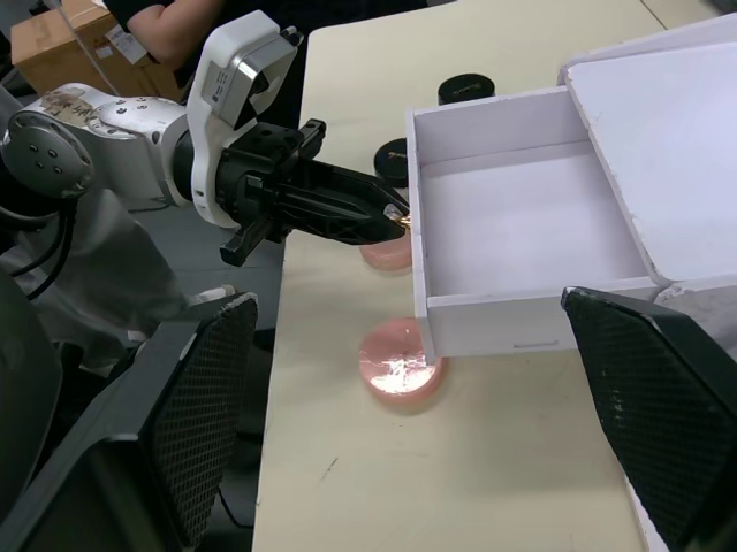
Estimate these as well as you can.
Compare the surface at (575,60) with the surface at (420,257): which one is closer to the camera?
The surface at (420,257).
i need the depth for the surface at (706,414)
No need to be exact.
0.06 metres.
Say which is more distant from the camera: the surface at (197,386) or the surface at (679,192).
The surface at (679,192).
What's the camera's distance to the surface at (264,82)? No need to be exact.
0.22 metres.
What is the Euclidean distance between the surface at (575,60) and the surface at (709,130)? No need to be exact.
0.08 metres.
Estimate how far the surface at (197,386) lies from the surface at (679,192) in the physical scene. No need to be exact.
0.21 metres.
